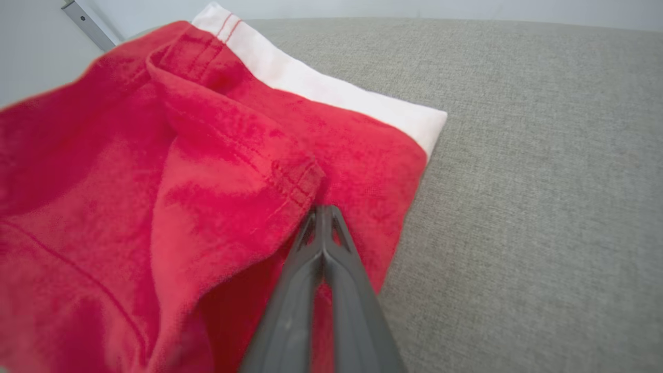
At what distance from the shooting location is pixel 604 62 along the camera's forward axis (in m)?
0.153

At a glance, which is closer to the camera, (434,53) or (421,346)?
(421,346)

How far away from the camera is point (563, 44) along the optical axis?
17.4 cm

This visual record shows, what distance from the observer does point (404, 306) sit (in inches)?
4.64

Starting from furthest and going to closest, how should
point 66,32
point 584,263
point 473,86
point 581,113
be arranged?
point 66,32 > point 473,86 > point 581,113 > point 584,263

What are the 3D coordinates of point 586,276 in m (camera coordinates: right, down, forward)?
(0.106, 0.028, 0.100)

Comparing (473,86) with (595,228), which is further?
(473,86)

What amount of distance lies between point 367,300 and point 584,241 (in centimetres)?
11.0

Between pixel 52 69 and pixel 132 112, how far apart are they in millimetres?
909

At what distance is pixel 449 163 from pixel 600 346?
0.103 m

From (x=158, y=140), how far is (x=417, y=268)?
6.42 inches

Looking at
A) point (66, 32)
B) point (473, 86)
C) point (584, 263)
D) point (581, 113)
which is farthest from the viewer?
point (66, 32)

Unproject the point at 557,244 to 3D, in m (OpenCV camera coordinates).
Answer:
(0.101, 0.017, 0.109)

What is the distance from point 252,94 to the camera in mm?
162

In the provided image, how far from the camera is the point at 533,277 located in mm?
106

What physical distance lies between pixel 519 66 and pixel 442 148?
0.094 m

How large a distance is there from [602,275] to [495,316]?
0.047 meters

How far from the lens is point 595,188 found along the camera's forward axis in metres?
0.115

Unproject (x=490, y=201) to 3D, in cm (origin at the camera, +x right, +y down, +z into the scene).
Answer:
(8.2, -0.3, 12.9)

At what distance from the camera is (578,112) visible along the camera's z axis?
139 mm

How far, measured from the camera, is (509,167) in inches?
5.30

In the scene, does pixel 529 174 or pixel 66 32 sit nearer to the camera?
pixel 529 174

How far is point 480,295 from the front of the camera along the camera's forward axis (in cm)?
11.0
